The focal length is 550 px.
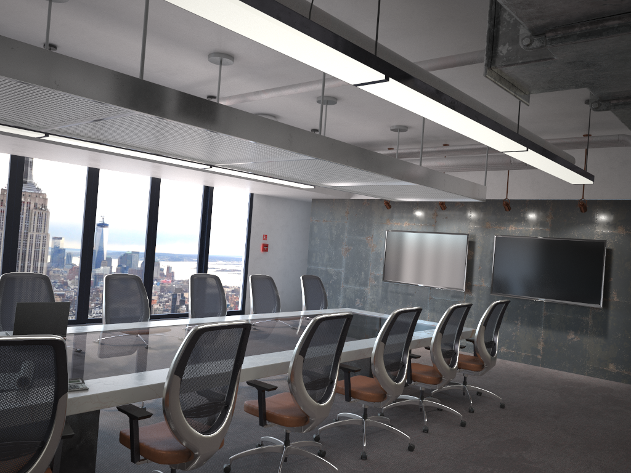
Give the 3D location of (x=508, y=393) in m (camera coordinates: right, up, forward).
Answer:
(2.29, -1.86, 6.49)

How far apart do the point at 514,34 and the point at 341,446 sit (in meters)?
3.24

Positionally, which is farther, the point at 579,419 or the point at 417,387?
the point at 417,387

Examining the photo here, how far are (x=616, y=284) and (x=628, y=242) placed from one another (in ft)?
1.99

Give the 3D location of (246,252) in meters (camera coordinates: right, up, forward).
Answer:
(-1.43, -0.34, 11.26)

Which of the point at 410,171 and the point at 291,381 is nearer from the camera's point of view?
the point at 291,381

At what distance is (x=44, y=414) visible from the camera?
7.75 feet

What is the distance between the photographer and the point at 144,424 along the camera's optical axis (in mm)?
4544

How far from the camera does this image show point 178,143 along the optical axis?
14.1 feet

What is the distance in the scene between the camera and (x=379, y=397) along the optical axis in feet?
14.2

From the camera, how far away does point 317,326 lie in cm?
349

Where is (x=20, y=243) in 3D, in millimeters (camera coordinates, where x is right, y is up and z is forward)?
(-4314, -104, 7996)

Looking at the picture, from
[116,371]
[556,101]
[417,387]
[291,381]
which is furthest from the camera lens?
[417,387]

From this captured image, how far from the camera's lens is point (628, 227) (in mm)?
7594

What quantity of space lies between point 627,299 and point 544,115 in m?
2.96

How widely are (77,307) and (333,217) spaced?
4984mm

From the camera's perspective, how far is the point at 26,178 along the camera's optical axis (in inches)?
316

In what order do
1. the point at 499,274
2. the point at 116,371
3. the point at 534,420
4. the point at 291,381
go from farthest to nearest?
1. the point at 499,274
2. the point at 534,420
3. the point at 291,381
4. the point at 116,371

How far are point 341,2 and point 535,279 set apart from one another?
19.1 feet

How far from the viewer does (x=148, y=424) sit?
180 inches

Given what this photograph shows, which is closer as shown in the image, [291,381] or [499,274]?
[291,381]

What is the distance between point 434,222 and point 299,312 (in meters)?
3.82

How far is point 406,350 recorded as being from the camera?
455cm
